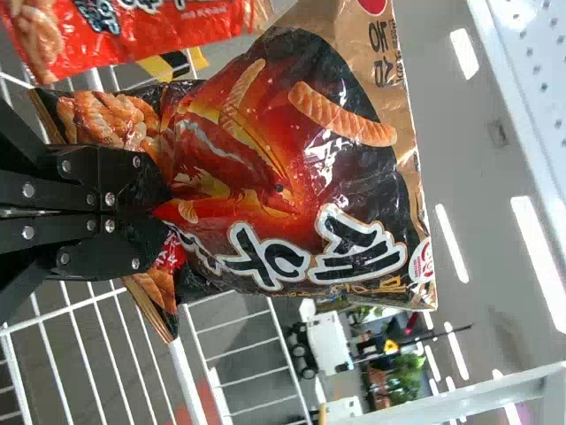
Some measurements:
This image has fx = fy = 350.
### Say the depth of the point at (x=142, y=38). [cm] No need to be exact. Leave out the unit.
29

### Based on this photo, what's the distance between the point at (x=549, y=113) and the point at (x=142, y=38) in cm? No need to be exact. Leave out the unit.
34

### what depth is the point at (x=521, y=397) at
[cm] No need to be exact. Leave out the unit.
29

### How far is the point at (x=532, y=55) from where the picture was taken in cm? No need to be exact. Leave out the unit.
28

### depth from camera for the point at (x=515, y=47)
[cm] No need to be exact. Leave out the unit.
28

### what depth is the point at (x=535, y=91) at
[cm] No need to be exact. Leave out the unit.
28

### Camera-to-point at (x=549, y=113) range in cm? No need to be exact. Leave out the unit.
28

